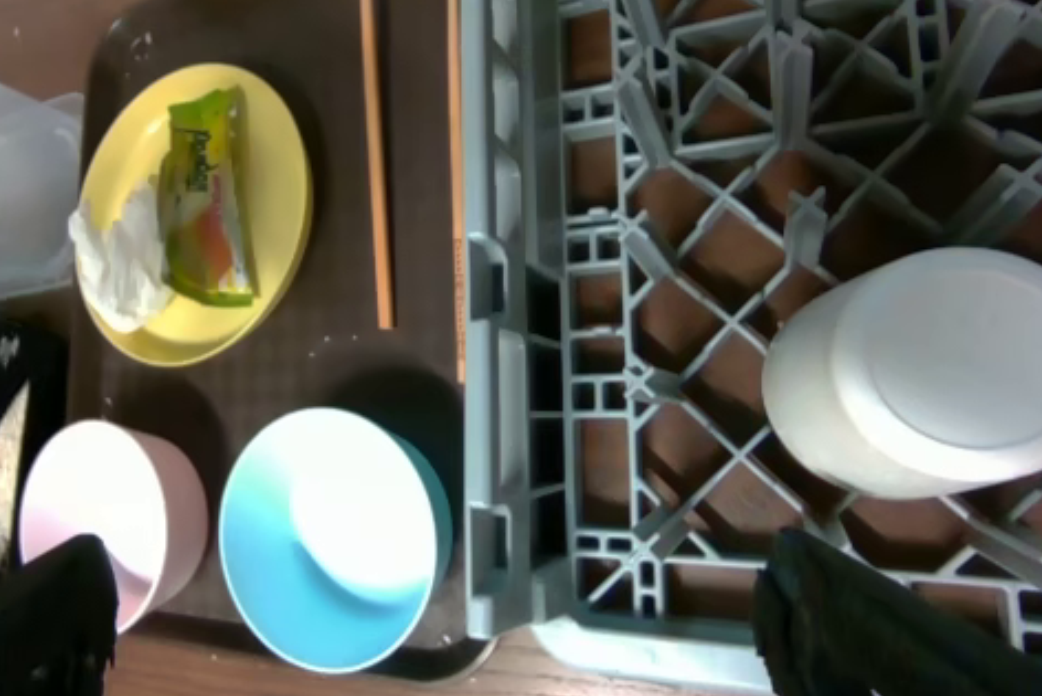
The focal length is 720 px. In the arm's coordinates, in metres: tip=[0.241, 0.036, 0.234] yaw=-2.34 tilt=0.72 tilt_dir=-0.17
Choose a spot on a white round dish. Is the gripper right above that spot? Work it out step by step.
White round dish: at (961, 370)
Where the gripper would land: (670, 488)
Offset right in the image ~ 0.083 m
Offset up in the image ~ 0.036 m
Image right, in the arm's axes = (cos(yaw), sin(yaw)) = (cos(-2.34), sin(-2.34)) = (-0.696, -0.718)
Image up, in the arm's axes = (-sin(yaw), cos(yaw)) = (0.718, -0.696)
Move = offset right * image right + offset up * image up = 0.083 * (-0.696, -0.718) + 0.036 * (0.718, -0.696) = (-0.032, -0.085) m
Target = tip + move = (0.241, 0.036) + (-0.032, -0.085) = (0.209, -0.049) m
Length of the move = sqrt((-0.032)**2 + (-0.085)**2) = 0.091 m
Lined up (within 0.02 m)? 0.091 >= 0.02, so no
